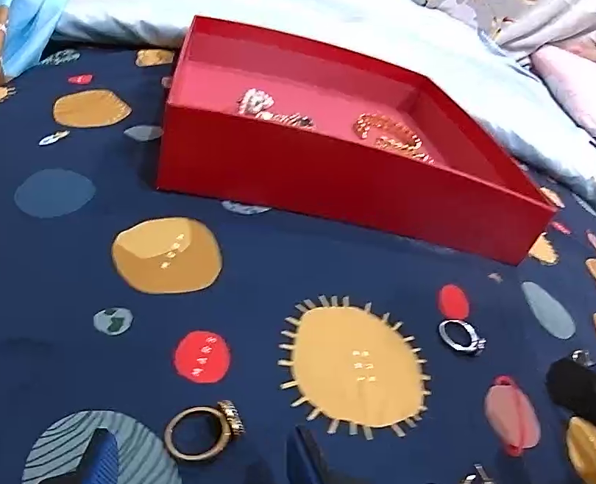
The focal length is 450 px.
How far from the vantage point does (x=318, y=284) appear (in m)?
0.205

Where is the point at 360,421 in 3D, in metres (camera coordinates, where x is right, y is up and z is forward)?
(0.025, -0.064, 0.155)

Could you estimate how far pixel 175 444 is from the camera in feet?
0.410

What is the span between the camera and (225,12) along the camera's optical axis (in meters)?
0.469

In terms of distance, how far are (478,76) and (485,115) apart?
0.330 metres

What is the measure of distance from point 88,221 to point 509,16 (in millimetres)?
1338

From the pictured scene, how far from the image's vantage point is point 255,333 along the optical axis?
0.171 metres

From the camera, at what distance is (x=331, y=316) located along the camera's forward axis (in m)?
0.192

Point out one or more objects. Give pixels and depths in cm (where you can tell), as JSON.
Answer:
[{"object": "red box", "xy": [340, 195], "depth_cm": 23.7}, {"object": "gold ring", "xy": [204, 434]}]

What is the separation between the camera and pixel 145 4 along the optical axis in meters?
0.424

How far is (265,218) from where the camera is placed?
23.0 cm

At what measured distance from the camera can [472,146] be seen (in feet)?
1.174

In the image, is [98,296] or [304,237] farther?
[304,237]

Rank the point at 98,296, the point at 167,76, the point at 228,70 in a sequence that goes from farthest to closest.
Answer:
the point at 228,70 → the point at 167,76 → the point at 98,296

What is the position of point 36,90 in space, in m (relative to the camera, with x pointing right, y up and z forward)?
(-0.190, 0.126, 0.292)

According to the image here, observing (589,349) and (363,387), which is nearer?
(363,387)

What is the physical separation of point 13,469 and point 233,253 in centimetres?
13.0
